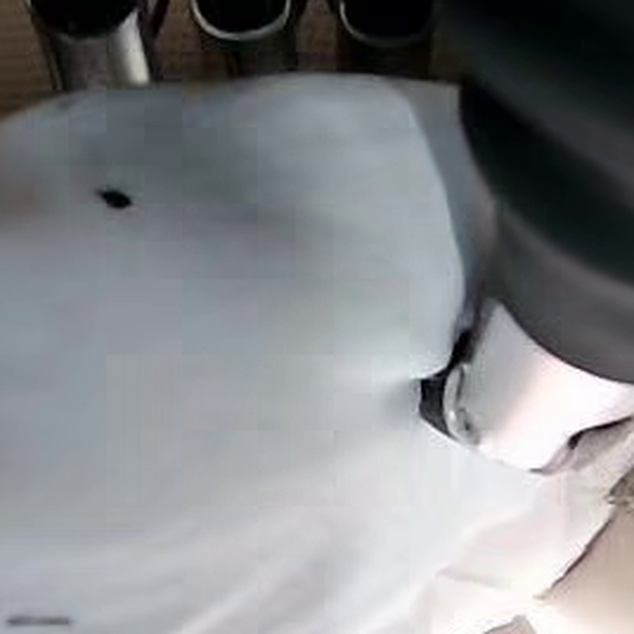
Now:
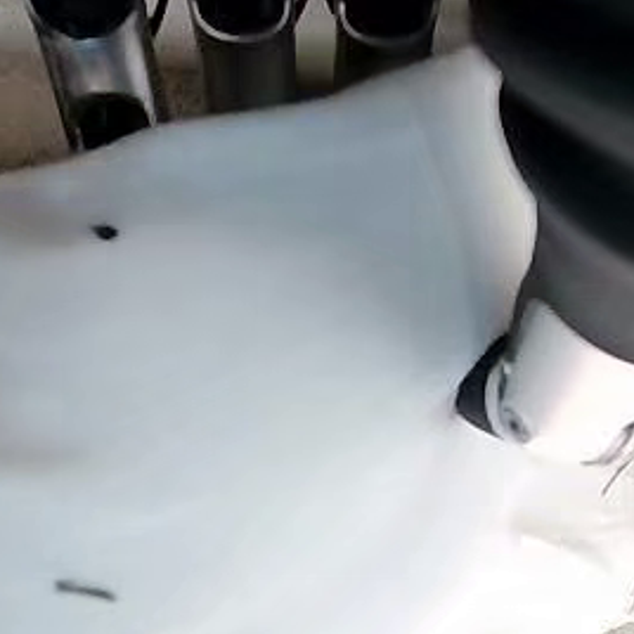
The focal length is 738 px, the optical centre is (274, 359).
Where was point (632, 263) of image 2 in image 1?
on the gripper
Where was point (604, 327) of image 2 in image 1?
on the gripper
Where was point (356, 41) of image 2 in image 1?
on the gripper
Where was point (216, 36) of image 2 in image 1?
on the gripper
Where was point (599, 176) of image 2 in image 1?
on the gripper
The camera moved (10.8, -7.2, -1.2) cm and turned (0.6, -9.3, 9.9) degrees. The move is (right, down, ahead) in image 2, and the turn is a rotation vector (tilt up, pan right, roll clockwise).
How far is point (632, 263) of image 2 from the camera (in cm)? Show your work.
In image 1: it moves with the camera, so can't triangulate
Depth by eye ≈ 8.8 cm
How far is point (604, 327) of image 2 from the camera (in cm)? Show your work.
In image 1: it moves with the camera, so can't triangulate
Depth by eye ≈ 10.5 cm
